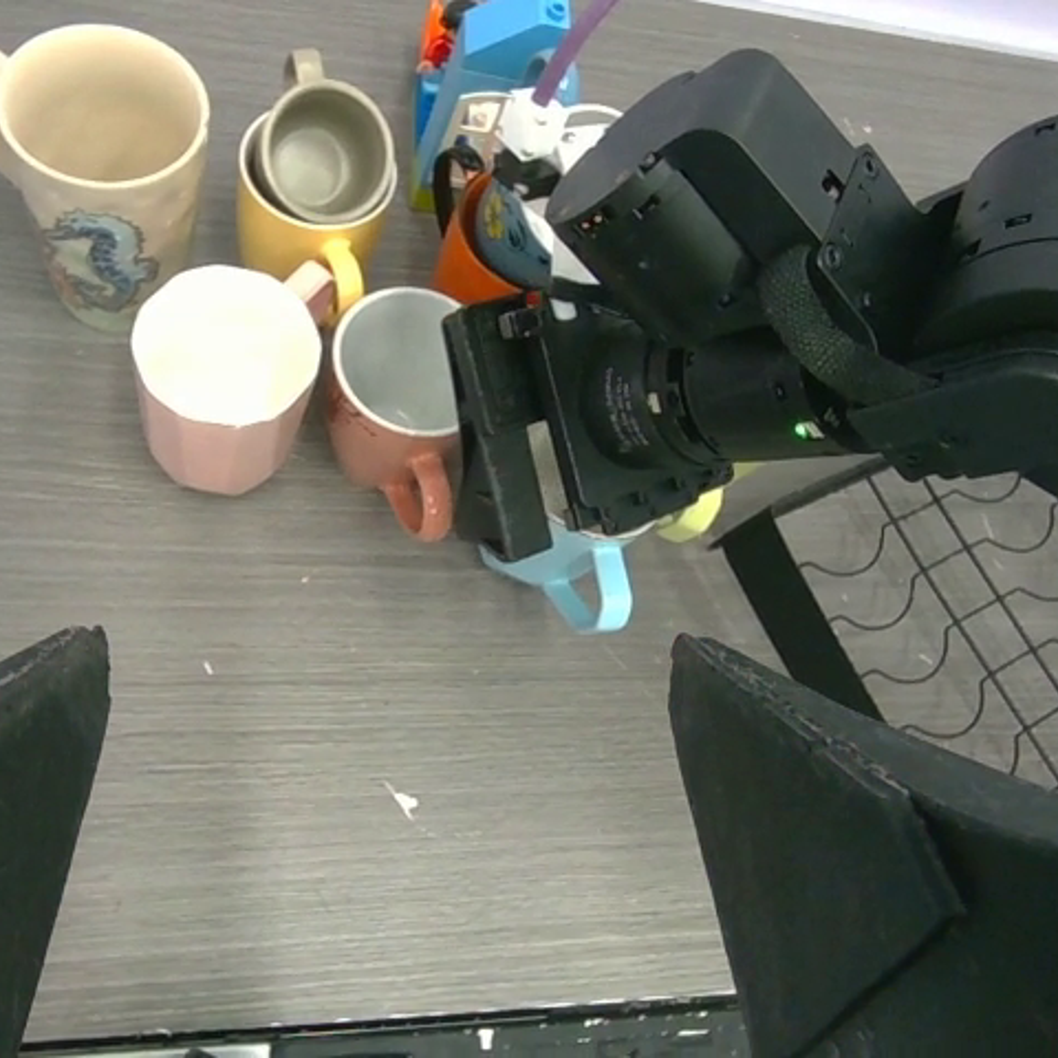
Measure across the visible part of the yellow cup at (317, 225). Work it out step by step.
Real span ≈ 7.1 cm
Edges: (239, 195), (372, 247)
Apparent span = √((372 - 239)² + (247 - 195)²) = 143 px
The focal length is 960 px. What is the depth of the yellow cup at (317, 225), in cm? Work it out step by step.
Distance from the camera = focal length · real span / apparent span = 960 · 7.1 / 143 = 47.7 cm
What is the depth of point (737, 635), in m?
0.56
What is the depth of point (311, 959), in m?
0.45
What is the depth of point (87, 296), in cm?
50.1
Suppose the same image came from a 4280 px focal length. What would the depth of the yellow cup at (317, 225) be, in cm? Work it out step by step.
Distance from the camera = focal length · real span / apparent span = 4280 · 7.1 / 143 = 212.5 cm
